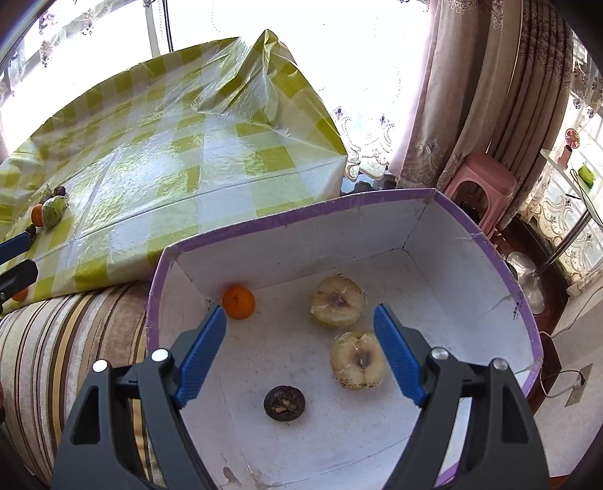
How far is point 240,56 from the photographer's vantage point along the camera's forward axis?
33.1 cm

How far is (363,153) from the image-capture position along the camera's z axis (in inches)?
41.16

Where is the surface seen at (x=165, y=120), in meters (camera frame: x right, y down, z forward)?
(-0.301, -0.285, 0.394)

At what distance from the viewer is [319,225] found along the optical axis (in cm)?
22.8

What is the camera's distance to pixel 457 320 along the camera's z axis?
23.8cm

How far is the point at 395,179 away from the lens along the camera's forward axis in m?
1.114

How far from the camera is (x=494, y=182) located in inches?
27.42

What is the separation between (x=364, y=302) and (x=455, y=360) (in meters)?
0.180

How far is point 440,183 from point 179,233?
1122 mm

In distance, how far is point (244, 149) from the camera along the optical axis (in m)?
0.282

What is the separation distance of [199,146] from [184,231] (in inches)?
6.78

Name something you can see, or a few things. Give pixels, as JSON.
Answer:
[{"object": "purple-rimmed box", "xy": [501, 278]}]

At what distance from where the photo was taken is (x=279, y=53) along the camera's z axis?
256 millimetres

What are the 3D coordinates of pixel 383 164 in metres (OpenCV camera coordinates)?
(0.428, -0.432, 1.089)

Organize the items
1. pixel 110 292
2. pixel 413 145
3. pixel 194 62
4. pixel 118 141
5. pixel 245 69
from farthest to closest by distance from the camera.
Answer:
pixel 413 145
pixel 194 62
pixel 118 141
pixel 245 69
pixel 110 292

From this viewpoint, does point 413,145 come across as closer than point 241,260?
No

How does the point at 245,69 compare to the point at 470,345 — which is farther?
the point at 245,69

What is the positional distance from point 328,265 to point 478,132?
0.938m
